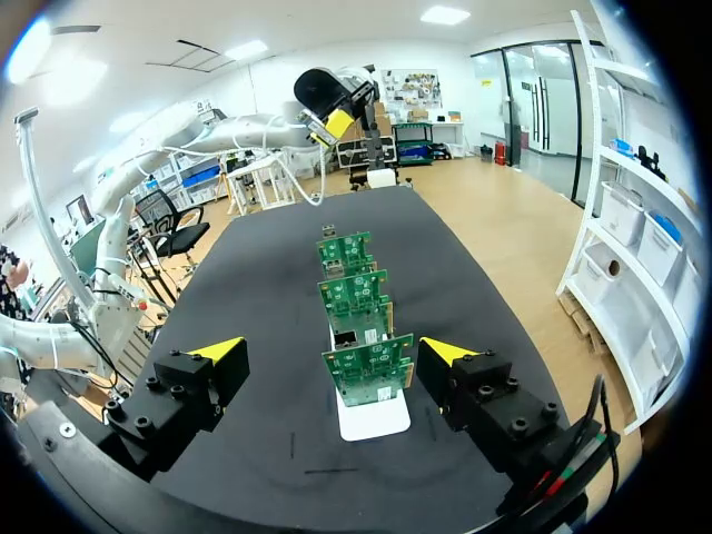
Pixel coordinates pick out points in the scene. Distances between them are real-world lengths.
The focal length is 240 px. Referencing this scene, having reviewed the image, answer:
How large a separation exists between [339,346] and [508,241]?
1999 millimetres

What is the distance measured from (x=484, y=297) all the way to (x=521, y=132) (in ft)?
14.453

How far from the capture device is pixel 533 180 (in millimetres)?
2566

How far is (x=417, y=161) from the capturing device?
3521mm

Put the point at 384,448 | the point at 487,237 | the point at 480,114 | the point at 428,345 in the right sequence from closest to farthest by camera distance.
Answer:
the point at 428,345 → the point at 384,448 → the point at 487,237 → the point at 480,114

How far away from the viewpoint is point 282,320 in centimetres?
38.4

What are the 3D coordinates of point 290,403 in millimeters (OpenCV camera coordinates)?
(-66, 184, 258)

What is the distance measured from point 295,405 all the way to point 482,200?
106.13 inches

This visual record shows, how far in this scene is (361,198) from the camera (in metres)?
0.759

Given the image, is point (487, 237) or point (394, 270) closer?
point (394, 270)

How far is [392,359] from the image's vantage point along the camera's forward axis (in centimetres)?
16.8

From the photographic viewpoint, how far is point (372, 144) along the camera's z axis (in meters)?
2.306

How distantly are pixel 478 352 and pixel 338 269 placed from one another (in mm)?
221

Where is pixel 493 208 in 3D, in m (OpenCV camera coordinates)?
(1.584, -0.545, 2.061)

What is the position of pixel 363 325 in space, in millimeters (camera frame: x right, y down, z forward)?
(23, 72, 253)

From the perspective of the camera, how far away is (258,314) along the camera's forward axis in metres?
0.406

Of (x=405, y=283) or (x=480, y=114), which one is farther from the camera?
(x=480, y=114)

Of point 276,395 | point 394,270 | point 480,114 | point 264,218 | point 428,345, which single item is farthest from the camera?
point 480,114

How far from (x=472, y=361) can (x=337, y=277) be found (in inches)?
9.44

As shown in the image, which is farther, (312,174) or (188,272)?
(312,174)

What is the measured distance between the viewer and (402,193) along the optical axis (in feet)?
2.431

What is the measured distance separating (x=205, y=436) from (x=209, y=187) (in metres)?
4.685

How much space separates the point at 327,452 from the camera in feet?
0.650
